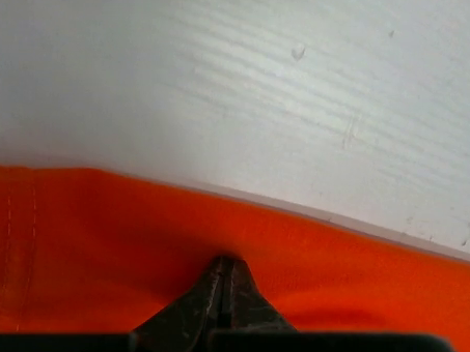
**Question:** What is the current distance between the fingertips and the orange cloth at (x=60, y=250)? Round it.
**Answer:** 6 cm.

